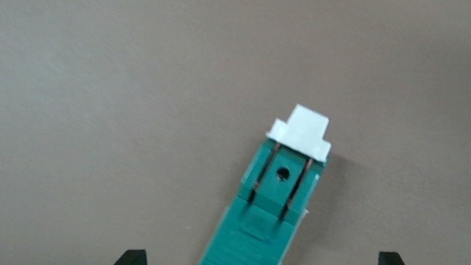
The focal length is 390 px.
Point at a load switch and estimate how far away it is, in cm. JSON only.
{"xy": [265, 253], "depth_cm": 24.1}
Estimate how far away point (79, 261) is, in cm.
26.4
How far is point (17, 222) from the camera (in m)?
0.270
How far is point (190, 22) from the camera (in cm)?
31.8
